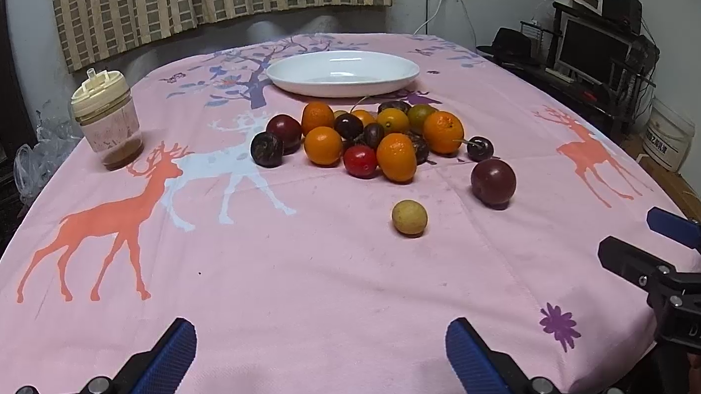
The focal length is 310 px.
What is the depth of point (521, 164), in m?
0.28
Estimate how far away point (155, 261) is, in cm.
21.7
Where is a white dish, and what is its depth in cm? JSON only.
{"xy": [328, 74], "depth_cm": 49.7}
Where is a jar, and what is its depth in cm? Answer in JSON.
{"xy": [102, 105], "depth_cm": 26.9}
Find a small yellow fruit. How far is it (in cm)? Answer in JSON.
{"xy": [408, 216], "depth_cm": 20.9}
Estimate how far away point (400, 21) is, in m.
1.10
